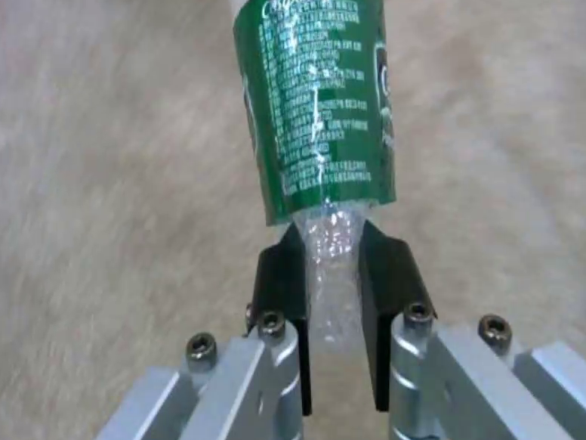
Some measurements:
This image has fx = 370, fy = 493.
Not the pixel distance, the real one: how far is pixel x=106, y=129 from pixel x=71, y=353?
15 cm
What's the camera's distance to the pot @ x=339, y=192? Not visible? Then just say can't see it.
can't see it
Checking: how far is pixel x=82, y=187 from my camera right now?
32 cm
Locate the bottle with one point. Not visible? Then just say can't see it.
x=314, y=88
